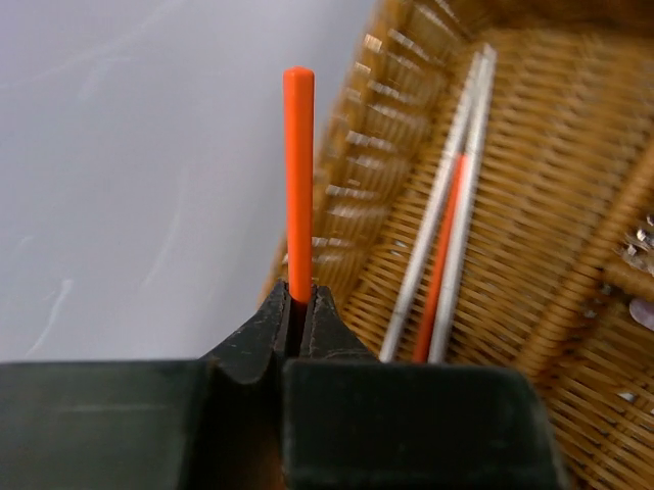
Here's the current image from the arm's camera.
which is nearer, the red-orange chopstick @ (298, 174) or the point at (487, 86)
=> red-orange chopstick @ (298, 174)
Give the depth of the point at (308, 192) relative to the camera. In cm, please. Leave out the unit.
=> 10.2
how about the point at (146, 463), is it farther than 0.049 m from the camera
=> no
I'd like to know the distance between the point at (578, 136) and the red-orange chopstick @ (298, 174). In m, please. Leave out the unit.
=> 0.139
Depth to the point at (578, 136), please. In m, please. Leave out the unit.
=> 0.169
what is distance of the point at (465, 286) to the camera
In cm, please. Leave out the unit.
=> 20.0
